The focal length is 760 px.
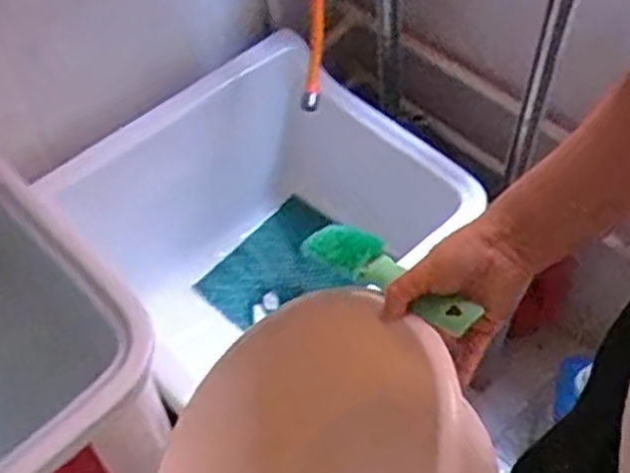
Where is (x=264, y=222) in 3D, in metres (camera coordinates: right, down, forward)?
(-0.085, -0.024, 1.274)

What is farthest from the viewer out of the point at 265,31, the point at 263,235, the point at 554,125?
the point at 263,235

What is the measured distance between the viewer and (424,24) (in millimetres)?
1197

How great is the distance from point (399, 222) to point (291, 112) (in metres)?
0.334

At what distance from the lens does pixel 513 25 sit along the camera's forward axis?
4.373ft

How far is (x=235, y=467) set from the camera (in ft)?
2.281

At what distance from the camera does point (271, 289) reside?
1.222 metres

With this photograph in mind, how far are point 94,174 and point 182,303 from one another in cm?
35.4

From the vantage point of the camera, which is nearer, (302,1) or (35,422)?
(35,422)

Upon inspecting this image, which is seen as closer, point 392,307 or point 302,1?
point 392,307

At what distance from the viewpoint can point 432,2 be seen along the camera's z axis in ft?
3.860

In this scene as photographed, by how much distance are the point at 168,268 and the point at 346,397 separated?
0.579 m

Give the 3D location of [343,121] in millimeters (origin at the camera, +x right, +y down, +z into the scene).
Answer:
(49, -199, 1307)

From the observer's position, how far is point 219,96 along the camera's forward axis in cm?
109.8

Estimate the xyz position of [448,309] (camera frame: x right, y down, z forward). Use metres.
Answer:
(0.094, 0.052, 0.538)

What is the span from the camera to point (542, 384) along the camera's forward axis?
4.170ft

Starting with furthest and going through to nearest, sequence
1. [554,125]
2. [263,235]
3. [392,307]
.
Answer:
1. [263,235]
2. [554,125]
3. [392,307]

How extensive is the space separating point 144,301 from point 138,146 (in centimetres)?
31.2

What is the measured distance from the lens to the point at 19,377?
87.6 centimetres

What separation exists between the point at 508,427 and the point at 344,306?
2.298 feet

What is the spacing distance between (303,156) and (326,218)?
13.6 cm

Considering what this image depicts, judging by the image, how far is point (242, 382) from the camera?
672mm

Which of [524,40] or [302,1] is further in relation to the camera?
[524,40]
